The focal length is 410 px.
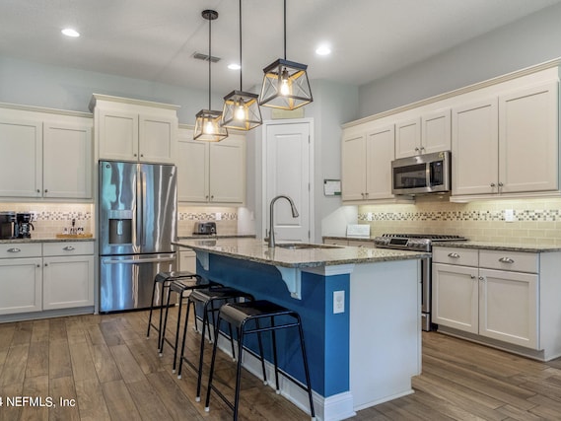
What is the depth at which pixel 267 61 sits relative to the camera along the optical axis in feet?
15.9

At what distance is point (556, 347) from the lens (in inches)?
126

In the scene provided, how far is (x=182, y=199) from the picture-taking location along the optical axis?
549 centimetres

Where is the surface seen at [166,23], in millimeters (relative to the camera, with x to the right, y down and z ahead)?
(-1091, -1788, 3904)

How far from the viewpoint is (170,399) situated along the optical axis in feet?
8.11

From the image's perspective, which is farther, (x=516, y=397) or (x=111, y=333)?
(x=111, y=333)

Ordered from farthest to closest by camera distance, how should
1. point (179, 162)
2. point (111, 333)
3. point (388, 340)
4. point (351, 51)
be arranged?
point (179, 162) → point (351, 51) → point (111, 333) → point (388, 340)

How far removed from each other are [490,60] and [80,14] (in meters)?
3.96

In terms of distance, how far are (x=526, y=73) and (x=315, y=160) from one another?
256 cm

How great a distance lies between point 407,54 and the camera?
467cm

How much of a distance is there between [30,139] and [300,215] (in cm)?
328

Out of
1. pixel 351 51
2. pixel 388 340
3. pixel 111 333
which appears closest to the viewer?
pixel 388 340

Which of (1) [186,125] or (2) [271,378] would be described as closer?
(2) [271,378]

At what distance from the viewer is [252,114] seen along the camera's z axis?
10.4 ft

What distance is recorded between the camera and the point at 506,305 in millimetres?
3288

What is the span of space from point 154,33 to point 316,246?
9.07 ft

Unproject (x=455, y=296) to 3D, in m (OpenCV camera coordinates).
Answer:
(1.58, 0.77, 3.68)

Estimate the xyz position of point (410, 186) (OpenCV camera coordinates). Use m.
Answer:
(1.44, -0.26, 4.50)

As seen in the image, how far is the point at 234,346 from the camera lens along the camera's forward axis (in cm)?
323

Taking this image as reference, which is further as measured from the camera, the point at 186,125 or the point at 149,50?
the point at 186,125

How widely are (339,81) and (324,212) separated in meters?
1.79

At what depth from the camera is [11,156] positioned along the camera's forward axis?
4523mm

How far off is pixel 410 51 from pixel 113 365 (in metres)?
4.28
